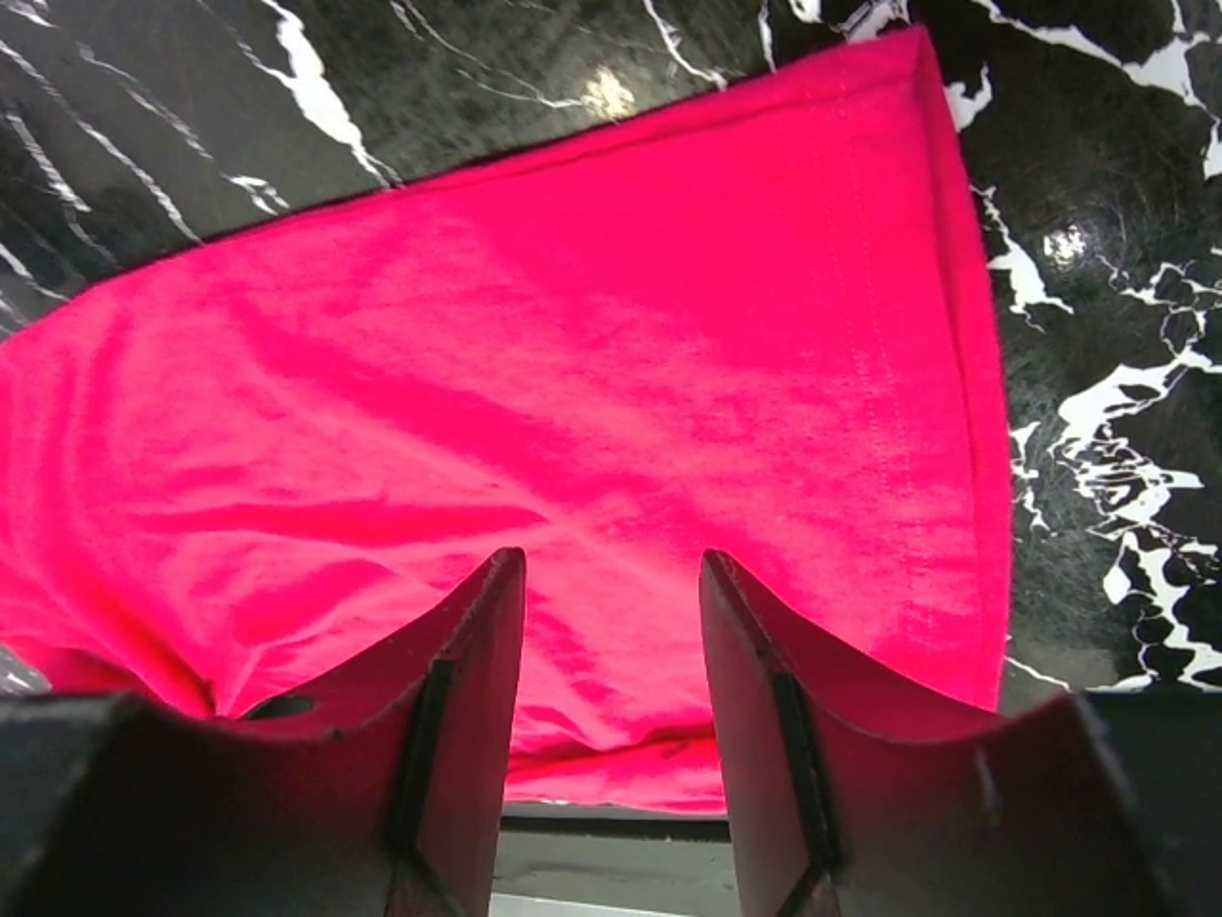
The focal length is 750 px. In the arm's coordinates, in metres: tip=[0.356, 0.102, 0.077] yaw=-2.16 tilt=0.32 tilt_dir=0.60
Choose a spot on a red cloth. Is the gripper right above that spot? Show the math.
Red cloth: at (655, 339)
Going straight down, the gripper lands at: (688, 369)
Error right in the image ≈ -0.009 m
Error up in the image ≈ 0.008 m
Image right, in the arm's axes = (cos(yaw), sin(yaw)) = (cos(-2.16), sin(-2.16)) = (-0.556, -0.831)
Image up, in the arm's axes = (-sin(yaw), cos(yaw)) = (0.831, -0.556)
Move = error right × image right + error up × image up = -0.009 × (-0.556, -0.831) + 0.008 × (0.831, -0.556) = (0.012, 0.003) m
Goal = tip + move = (0.356, 0.102) + (0.012, 0.003) = (0.368, 0.105) m
Length of the move = √(0.012² + 0.003²) = 0.012 m
Lined up (within 0.02 m)? 0.012 < 0.02, so yes
